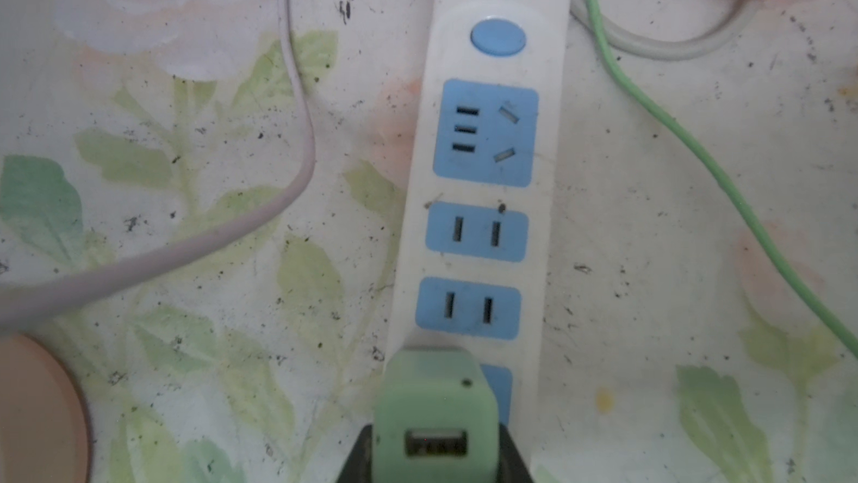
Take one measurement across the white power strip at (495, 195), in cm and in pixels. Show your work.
True span ≈ 4.9 cm
Endpoints: (408, 188), (551, 200)
Apparent span = √((551 - 408)² + (200 - 188)²) = 144 px
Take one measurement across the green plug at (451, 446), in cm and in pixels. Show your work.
True span ≈ 2.6 cm
Endpoints: (372, 446), (498, 446)
Apparent span = 498 - 372 = 126 px
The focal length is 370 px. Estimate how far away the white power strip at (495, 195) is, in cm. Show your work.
Distance from the camera = focal length · true span / apparent span = 370 · 4.9 / 144 = 12.6 cm
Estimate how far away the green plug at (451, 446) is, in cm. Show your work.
Distance from the camera = focal length · true span / apparent span = 370 · 2.6 / 126 = 7.6 cm
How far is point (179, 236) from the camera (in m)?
0.152
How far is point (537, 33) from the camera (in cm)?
13.2
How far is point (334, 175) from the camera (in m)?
0.156
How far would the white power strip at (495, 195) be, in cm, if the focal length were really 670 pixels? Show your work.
Distance from the camera = focal length · true span / apparent span = 670 · 4.9 / 144 = 22.8 cm
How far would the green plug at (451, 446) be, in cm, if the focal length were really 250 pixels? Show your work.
Distance from the camera = focal length · true span / apparent span = 250 · 2.6 / 126 = 5.2 cm
